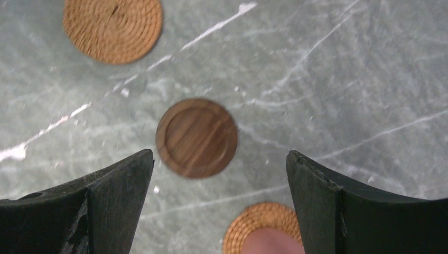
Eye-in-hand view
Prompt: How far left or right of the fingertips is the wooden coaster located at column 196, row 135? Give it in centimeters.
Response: Left: 3 centimeters

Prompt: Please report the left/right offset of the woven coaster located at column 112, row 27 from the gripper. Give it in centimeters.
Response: Left: 12 centimeters

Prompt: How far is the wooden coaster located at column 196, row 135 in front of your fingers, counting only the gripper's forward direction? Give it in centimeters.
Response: About 7 centimeters

